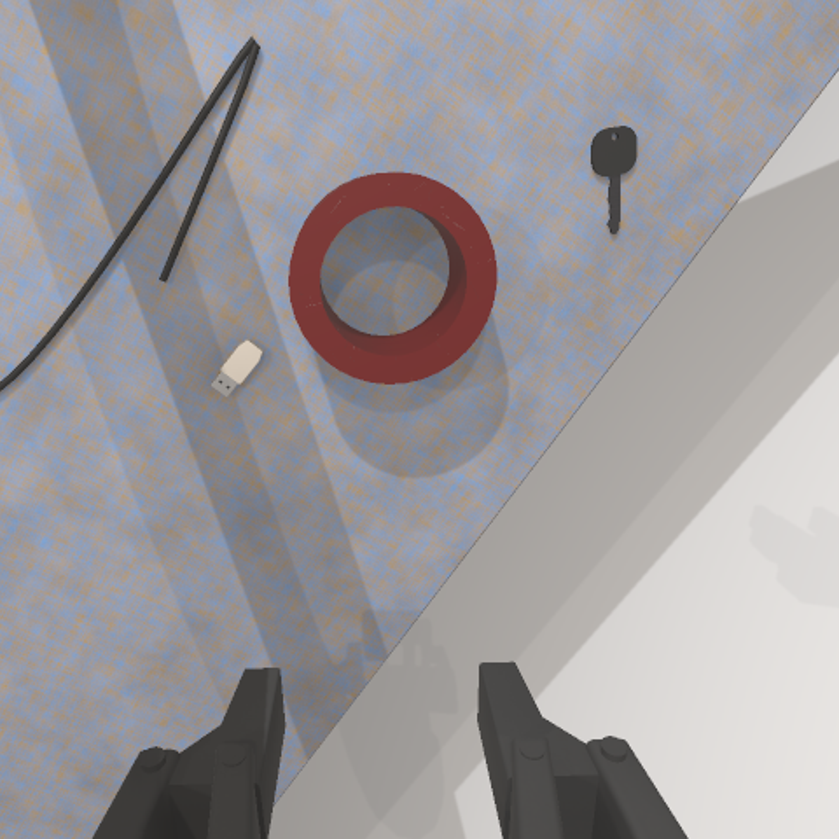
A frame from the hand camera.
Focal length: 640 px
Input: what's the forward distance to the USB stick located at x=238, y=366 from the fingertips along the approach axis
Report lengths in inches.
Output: 9.9 in
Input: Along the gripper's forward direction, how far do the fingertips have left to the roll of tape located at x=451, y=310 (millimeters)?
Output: 234 mm
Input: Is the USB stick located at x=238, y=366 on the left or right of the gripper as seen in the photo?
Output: Left
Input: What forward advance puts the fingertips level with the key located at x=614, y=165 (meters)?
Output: 0.268 m
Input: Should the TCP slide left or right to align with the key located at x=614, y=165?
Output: Right
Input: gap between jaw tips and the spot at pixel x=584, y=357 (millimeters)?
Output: 304 mm
